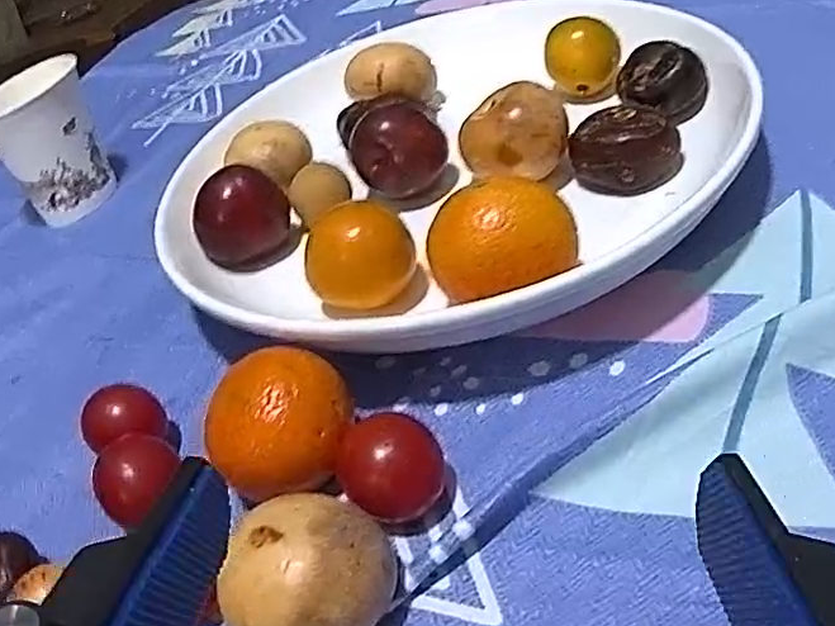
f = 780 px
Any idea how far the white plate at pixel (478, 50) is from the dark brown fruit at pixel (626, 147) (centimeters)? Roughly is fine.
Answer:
15cm
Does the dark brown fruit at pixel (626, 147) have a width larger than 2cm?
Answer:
Yes
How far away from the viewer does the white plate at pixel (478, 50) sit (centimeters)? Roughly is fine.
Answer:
41cm
